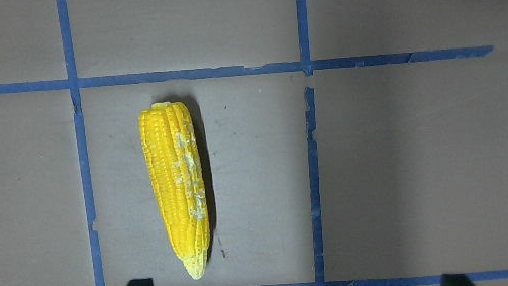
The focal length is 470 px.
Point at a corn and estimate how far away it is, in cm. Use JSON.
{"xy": [170, 149], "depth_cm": 43.7}
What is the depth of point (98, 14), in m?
0.466
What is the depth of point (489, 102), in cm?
46.9
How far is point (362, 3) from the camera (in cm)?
45.7
